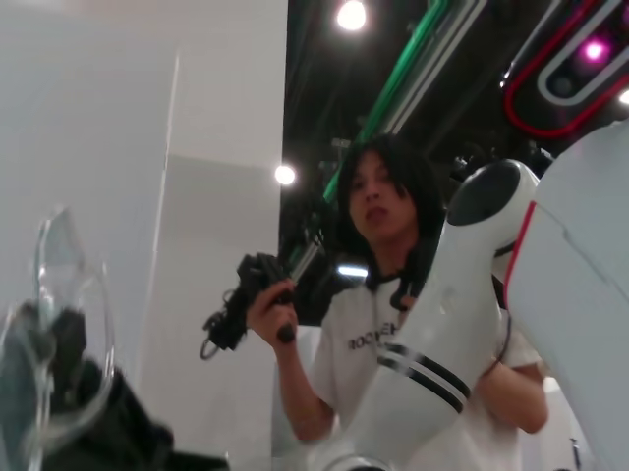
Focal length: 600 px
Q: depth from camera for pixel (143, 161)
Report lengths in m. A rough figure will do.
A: 0.90 m
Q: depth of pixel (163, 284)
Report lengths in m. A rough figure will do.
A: 1.85 m
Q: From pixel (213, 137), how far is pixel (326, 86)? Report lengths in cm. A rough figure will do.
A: 276 cm
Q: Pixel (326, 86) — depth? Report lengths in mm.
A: 4729 mm
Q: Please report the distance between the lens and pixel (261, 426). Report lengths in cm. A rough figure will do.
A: 168 cm
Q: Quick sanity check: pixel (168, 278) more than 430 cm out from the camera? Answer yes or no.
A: no
